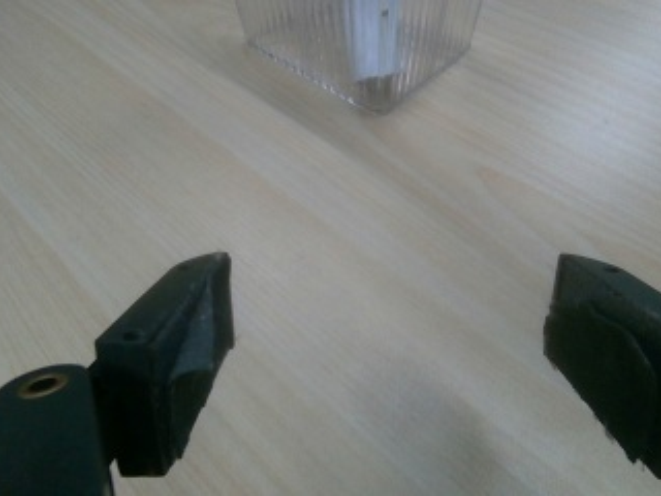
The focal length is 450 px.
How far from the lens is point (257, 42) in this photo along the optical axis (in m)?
0.239

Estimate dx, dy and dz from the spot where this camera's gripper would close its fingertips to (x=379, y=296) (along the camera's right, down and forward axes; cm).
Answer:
(0.4, 1.1, 4.9)

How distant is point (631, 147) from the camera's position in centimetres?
19.3

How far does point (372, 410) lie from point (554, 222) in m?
0.103

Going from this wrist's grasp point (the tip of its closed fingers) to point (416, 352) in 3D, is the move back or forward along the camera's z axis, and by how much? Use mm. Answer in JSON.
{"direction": "forward", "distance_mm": 37}

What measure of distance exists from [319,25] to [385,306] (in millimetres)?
124

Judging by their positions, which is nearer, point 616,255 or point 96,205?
point 616,255

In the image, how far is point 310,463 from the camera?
13.2 centimetres

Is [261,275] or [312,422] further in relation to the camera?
[261,275]

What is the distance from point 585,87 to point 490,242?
11.1 cm

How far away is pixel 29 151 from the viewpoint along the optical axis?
0.692 ft

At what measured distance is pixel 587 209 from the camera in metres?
0.176

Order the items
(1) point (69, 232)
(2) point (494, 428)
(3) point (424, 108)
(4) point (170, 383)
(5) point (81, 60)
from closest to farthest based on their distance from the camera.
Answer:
1. (4) point (170, 383)
2. (2) point (494, 428)
3. (1) point (69, 232)
4. (3) point (424, 108)
5. (5) point (81, 60)

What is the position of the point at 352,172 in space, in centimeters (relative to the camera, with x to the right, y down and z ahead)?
(1.0, -3.2, 19.3)

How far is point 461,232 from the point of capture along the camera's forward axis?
0.174 meters

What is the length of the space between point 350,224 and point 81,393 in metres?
0.127

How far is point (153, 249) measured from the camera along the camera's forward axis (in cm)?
17.8

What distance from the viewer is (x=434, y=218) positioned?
0.178 m

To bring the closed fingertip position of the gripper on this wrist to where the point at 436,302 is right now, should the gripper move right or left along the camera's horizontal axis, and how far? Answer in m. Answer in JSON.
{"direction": "right", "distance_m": 0.024}

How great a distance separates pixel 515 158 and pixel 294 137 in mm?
99

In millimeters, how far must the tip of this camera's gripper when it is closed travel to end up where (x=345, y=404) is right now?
52

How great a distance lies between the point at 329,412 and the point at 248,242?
0.072 meters

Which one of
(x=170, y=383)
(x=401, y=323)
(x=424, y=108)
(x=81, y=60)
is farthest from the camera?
(x=81, y=60)

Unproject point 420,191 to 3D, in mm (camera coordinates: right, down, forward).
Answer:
(38, -24, 186)

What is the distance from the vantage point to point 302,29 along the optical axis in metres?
0.204

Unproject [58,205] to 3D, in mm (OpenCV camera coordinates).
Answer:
(-114, -18, 192)
